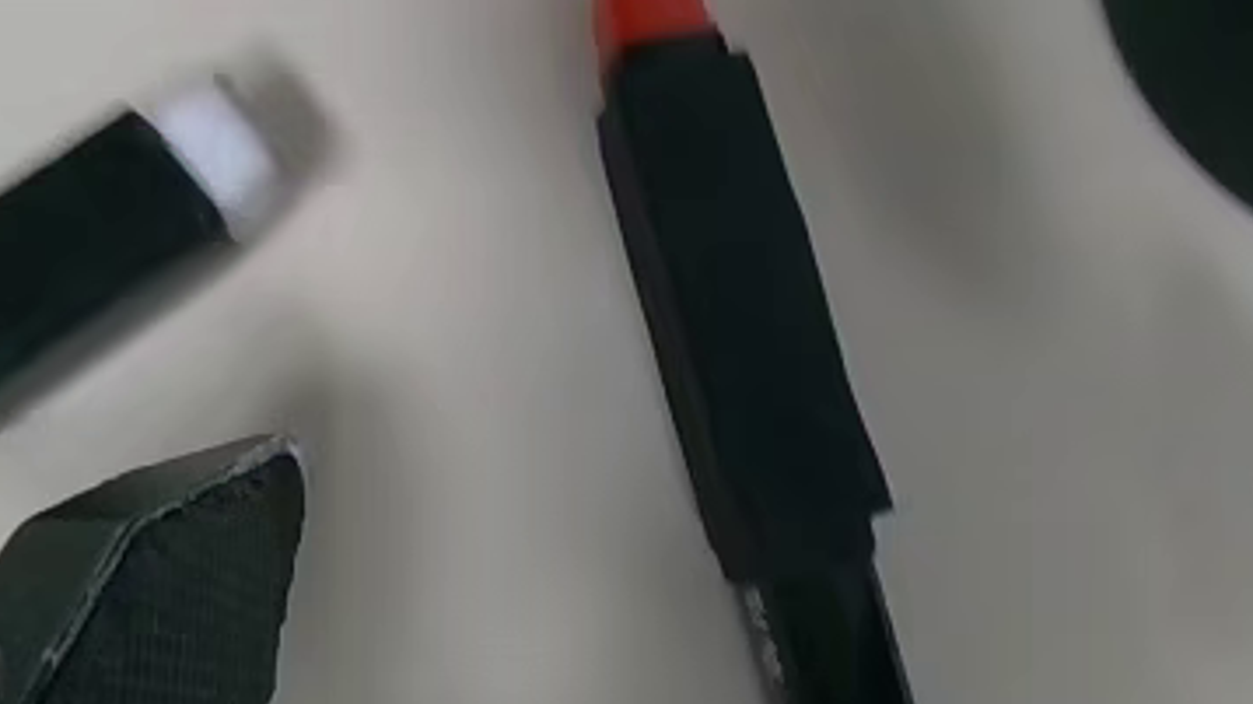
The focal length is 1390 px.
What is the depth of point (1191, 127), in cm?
13.9
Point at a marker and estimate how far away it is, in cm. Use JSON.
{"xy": [789, 485], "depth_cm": 11.0}
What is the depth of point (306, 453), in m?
0.11
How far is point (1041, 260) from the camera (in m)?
0.13
